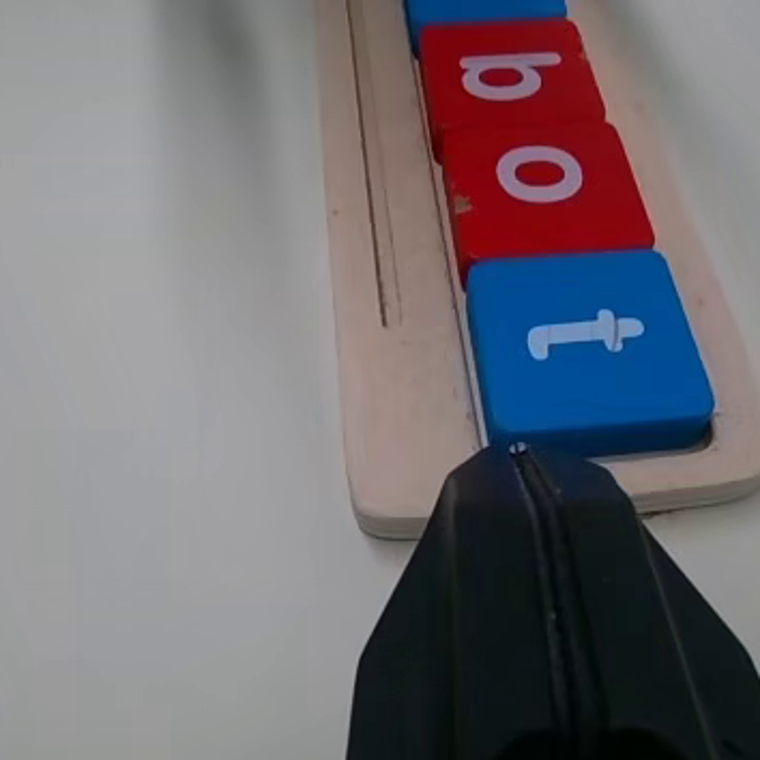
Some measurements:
Does hugging the right side of the frame give less or more clearance from the red tile seen at (x=537, y=190) than hugging the left side?
Less
Between the red tile seen at (x=537, y=190) and the image centre, which has the smaller pixel x-coordinate, the object or the centre?
The centre
